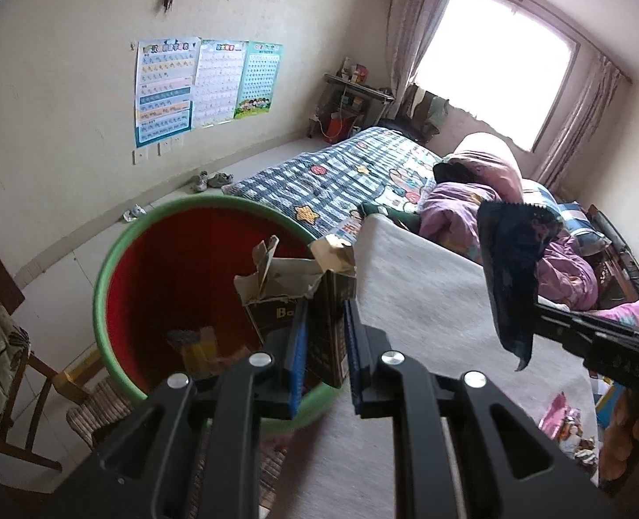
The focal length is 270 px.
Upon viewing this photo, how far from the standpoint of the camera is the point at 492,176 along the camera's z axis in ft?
4.302

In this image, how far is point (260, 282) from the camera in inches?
4.76

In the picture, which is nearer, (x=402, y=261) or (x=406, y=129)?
(x=402, y=261)

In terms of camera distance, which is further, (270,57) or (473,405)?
(270,57)

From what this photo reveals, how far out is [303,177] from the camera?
3.598 feet

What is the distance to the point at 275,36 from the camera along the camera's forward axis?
1398 millimetres

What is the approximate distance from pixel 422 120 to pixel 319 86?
1.123 meters

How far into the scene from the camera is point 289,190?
999 millimetres

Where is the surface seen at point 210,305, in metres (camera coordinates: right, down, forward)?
(-0.148, 0.064, 0.345)

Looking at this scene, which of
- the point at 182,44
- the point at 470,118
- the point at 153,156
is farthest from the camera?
the point at 470,118

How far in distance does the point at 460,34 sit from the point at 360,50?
1109mm

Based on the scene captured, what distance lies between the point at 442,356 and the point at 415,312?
6.6 centimetres

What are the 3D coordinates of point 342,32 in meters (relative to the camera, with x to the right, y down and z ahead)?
(0.211, -2.200, 1.956)

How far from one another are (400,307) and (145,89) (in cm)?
145.6

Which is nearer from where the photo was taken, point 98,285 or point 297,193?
point 98,285

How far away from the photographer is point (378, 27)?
2006 mm

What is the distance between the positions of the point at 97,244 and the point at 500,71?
11.464 ft

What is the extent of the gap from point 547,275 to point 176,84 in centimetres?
208.0

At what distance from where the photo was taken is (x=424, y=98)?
2273mm

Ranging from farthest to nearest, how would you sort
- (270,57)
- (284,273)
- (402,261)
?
(270,57) → (402,261) → (284,273)

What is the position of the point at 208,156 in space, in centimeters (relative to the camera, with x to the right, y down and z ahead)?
(-78.1, -70.5, 167.5)

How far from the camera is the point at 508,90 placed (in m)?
1.786

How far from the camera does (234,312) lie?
0.347 meters
